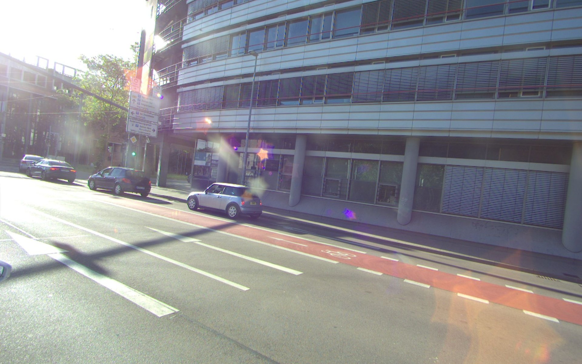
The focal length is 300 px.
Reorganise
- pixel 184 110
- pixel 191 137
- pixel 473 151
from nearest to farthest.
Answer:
pixel 473 151
pixel 184 110
pixel 191 137

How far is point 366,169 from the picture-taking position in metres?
15.9

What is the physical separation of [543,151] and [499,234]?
12.1 feet

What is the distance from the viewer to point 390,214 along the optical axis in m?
14.4

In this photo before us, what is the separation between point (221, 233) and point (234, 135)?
12036mm

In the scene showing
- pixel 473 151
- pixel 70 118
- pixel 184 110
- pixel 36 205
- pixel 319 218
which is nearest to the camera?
pixel 36 205

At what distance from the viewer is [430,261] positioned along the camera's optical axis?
8.97 metres

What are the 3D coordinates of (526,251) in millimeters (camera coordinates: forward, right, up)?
(11498, 9008, -2259)

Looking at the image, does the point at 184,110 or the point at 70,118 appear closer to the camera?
the point at 184,110

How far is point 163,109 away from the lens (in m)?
27.2

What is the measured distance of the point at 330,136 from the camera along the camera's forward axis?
16.0 meters

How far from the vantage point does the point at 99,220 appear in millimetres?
8441

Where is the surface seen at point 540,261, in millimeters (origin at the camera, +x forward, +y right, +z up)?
(10705, 8900, -2452)

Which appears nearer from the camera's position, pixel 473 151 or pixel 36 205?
pixel 36 205

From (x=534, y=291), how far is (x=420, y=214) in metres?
7.12

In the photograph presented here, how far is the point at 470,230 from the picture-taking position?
12.7 metres

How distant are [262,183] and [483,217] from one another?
1200 centimetres

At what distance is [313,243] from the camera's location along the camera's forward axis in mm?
9246

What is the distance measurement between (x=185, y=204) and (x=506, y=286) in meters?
14.2

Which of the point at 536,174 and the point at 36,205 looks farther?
the point at 536,174

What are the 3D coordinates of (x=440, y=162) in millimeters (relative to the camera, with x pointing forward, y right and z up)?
(13708, 6785, 1218)

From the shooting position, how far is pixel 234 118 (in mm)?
18775

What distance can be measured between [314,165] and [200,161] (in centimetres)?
1106
